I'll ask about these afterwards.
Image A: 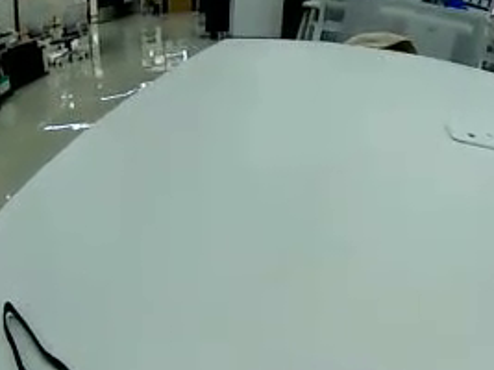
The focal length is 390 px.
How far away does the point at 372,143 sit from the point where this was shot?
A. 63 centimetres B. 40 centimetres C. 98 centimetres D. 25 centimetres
B
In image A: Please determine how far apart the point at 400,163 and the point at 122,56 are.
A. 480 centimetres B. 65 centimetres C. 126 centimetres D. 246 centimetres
A
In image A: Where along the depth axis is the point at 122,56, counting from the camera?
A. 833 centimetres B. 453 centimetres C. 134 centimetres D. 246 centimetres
B
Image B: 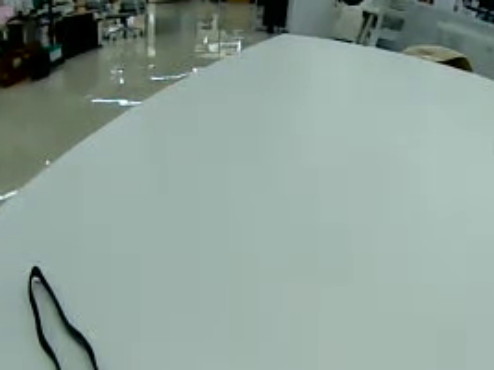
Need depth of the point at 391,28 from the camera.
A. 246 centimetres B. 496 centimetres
A
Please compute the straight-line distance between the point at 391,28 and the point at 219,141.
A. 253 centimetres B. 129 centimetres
A
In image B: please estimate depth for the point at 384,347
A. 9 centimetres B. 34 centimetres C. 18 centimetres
C
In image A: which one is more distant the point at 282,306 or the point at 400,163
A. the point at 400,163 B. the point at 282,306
A
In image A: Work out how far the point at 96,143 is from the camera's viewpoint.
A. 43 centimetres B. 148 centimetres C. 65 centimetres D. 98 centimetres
A
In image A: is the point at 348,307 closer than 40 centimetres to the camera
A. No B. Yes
B
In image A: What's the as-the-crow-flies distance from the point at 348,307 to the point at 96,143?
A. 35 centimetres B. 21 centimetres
A
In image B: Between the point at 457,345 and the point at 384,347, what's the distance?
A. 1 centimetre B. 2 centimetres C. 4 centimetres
C
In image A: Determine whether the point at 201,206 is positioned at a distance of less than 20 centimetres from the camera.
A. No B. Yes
A
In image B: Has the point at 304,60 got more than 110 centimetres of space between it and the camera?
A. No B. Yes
A
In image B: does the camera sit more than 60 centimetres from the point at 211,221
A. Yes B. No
B
